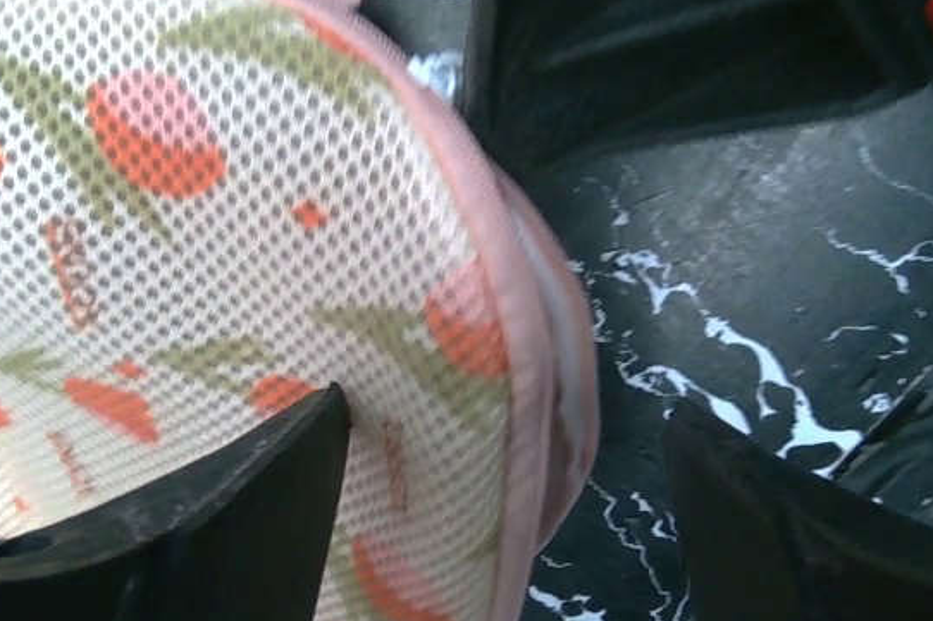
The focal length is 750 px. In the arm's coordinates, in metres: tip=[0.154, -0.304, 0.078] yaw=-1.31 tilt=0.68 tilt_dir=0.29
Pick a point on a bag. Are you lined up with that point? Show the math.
Bag: pixel (157, 219)
Where the gripper would land if it went straight down: (501, 410)
Error right in the image ≈ -0.065 m
Error up in the image ≈ 0.038 m
Image right, in the arm's axes = (cos(yaw), sin(yaw)) = (cos(-1.31), sin(-1.31)) = (0.258, -0.966)
Image up, in the arm's axes = (-sin(yaw), cos(yaw)) = (0.966, 0.258)
Move = error right × image right + error up × image up = -0.065 × (0.258, -0.966) + 0.038 × (0.966, 0.258) = (0.020, 0.073) m
New position = tip + move = (0.154, -0.304) + (0.020, 0.073) = (0.174, -0.231) m
Length of the move = √(0.020² + 0.073²) = 0.076 m
Lined up (within 0.02 m)? 0.076 ≥ 0.02, so no
